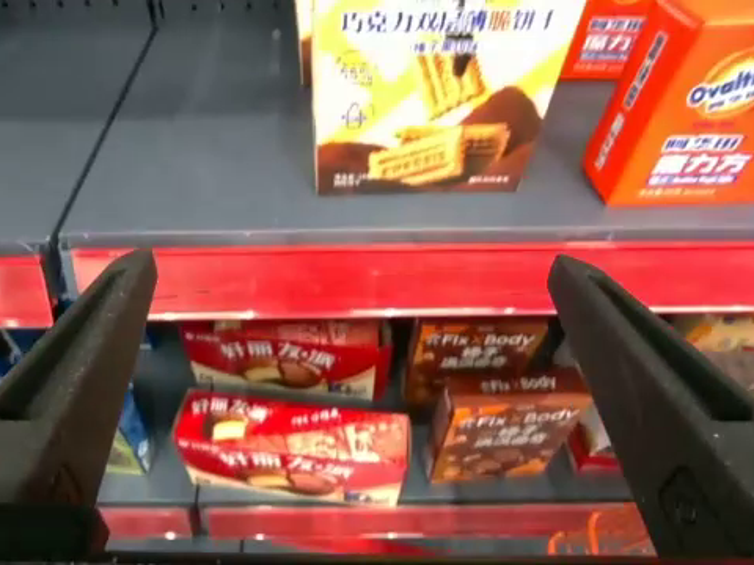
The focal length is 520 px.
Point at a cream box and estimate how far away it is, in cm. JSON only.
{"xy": [431, 79], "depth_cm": 25.9}
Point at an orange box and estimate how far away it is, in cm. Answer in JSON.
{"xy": [707, 94], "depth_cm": 24.9}
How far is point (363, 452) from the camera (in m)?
0.502
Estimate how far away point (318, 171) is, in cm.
29.2
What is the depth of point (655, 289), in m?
0.299
